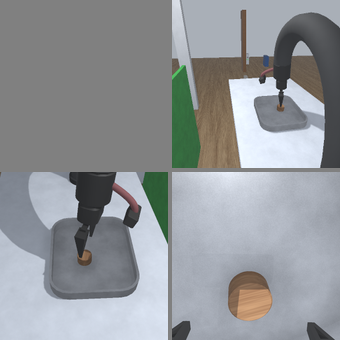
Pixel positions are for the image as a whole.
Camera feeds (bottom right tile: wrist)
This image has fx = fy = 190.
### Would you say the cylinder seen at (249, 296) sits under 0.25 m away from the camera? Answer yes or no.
yes

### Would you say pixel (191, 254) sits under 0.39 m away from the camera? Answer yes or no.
yes

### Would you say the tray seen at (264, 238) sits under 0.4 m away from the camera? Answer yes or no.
yes

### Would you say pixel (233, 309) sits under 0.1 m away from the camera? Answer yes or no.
no

